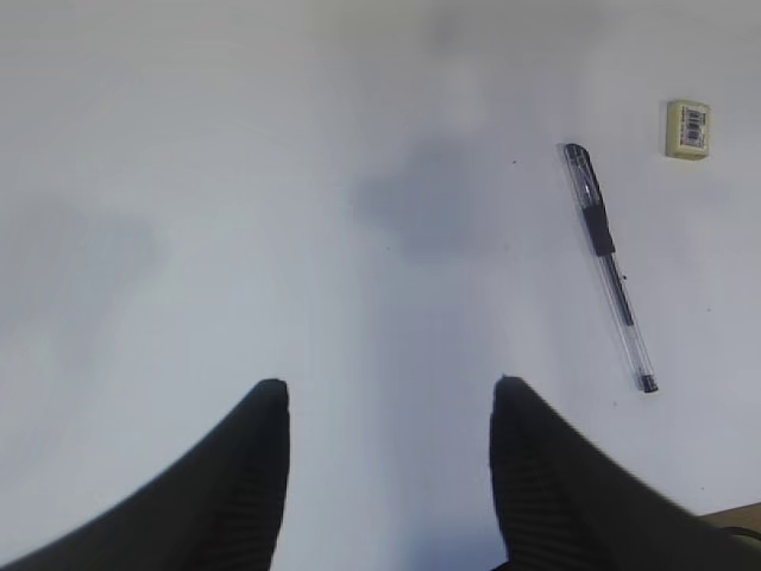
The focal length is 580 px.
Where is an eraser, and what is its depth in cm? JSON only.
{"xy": [689, 126], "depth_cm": 35.4}
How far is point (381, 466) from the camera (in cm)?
31.9
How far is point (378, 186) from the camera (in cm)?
33.3
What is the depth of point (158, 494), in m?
0.078
